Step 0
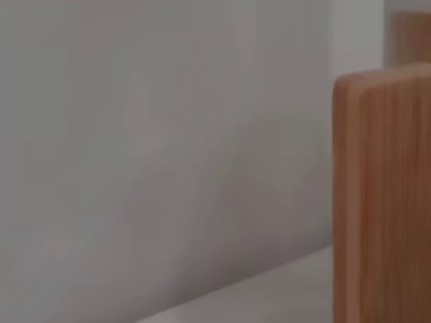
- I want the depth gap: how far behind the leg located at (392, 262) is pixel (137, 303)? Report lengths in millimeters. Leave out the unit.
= 189
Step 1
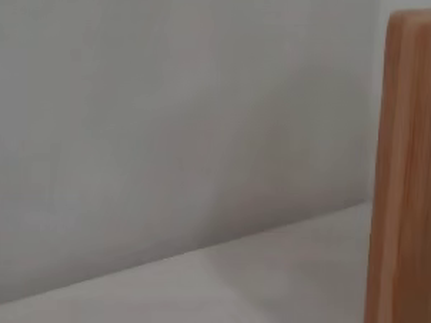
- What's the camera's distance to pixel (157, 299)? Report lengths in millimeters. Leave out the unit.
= 371
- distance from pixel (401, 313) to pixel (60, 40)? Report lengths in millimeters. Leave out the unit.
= 188
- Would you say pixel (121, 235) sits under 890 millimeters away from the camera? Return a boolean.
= true
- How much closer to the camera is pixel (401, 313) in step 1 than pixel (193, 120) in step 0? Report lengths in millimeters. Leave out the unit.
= 178
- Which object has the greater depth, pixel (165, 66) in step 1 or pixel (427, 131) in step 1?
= pixel (165, 66) in step 1
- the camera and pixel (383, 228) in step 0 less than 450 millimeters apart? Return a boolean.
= true
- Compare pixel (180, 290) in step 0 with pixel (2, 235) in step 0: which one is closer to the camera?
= pixel (2, 235) in step 0
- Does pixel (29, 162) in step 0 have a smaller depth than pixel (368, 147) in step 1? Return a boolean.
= true
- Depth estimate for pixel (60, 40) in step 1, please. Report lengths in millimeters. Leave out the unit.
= 357
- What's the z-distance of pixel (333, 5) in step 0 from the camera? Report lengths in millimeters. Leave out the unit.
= 456
